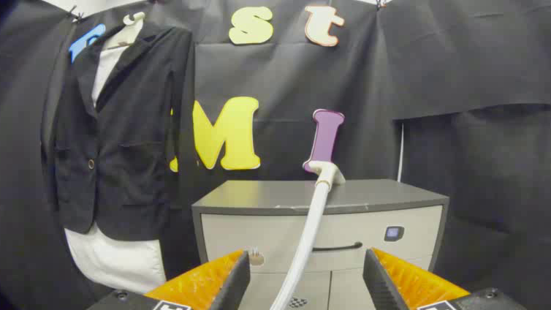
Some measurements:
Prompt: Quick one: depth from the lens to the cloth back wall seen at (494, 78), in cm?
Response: 42.8

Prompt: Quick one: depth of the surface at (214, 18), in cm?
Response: 87.0

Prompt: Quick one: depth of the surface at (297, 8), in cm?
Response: 90.7

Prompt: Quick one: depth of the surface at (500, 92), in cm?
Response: 41.8

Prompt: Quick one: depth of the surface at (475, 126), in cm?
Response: 54.0

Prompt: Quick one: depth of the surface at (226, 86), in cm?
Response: 88.8

